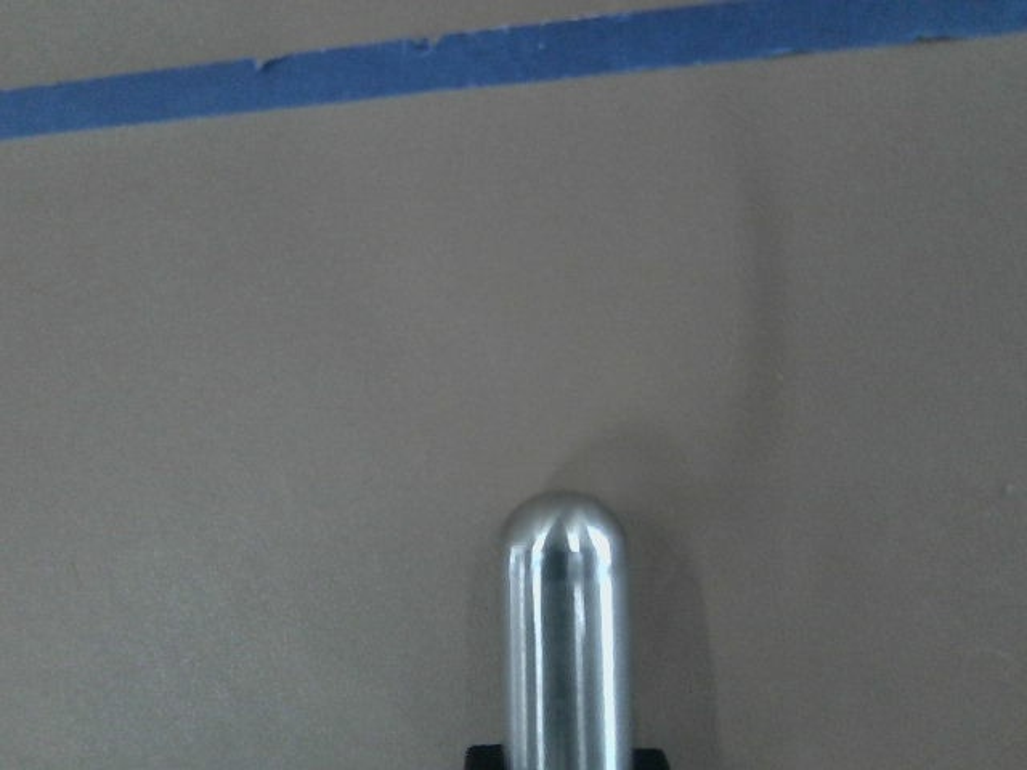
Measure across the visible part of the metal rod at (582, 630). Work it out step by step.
Real size ≈ 2.3 cm
Opposite edges: (506, 631), (628, 630)
Size in pixels = √((628 − 506)² + (631 − 630)²) = 122 px
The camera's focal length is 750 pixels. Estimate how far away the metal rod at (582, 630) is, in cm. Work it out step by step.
Distance = focal length × real size ÷ size in pixels = 750 × 2.3 ÷ 122 = 14.1 cm
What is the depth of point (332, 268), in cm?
15.0
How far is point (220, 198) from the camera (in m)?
0.151
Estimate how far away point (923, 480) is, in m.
0.139
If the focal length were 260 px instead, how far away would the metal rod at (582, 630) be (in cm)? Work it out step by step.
Distance = focal length × real size ÷ size in pixels = 260 × 2.3 ÷ 122 = 4.9 cm
